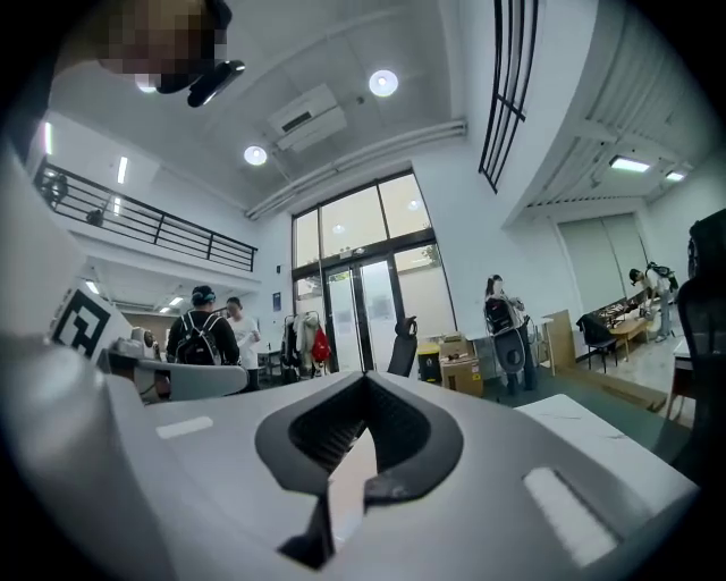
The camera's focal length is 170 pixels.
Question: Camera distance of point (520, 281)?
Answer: about 2.13 m

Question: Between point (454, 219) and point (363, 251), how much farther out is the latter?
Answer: about 0.75 m

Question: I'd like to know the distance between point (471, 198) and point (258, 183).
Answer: about 5.31 m

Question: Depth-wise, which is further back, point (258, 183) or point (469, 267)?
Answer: point (258, 183)

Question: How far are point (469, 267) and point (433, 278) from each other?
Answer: about 0.63 m

